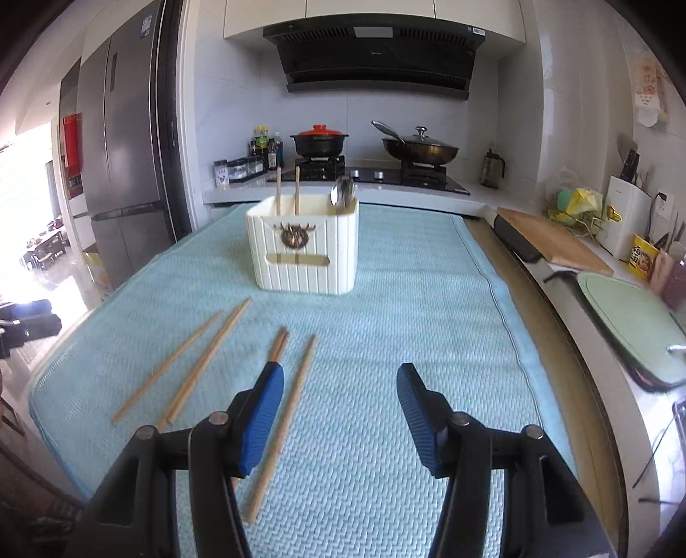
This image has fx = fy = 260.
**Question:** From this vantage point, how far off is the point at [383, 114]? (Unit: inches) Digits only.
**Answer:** 42.7

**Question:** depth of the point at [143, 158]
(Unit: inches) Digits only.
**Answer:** 30.0

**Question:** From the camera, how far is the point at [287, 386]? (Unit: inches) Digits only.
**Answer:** 10.5

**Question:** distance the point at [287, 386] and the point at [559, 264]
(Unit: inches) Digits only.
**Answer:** 19.8

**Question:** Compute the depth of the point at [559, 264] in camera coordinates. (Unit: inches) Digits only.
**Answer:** 14.3

